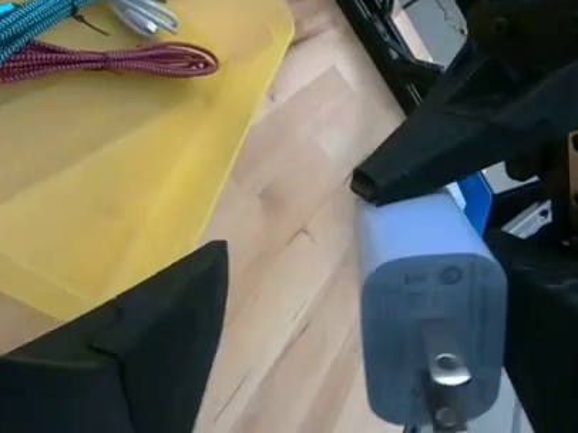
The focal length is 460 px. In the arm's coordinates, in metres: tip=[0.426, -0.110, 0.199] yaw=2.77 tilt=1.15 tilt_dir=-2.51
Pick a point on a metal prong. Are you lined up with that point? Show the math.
Metal prong: pixel (447, 375)
Spot straight below the gripper: (24, 351)
Error right in the picture: about -0.002 m
Error up in the picture: about -0.027 m
Picture right, in the arm's axes = (cos(yaw), sin(yaw)) = (cos(2.77), sin(2.77)) = (-0.932, 0.363)
Picture up, in the arm's axes = (-sin(yaw), cos(yaw)) = (-0.363, -0.932)
Move = error right * picture right + error up * picture up = -0.002 * (-0.932, 0.363) + (-0.027) * (-0.363, -0.932) = (0.012, 0.024) m
Target = tip + move = (0.426, -0.110) + (0.012, 0.024) = (0.438, -0.086) m
Distance to move = sqrt(0.012^2 + 0.024^2) = 0.027 m
Lined up (within 0.02 m)? 0.027 >= 0.02, so no
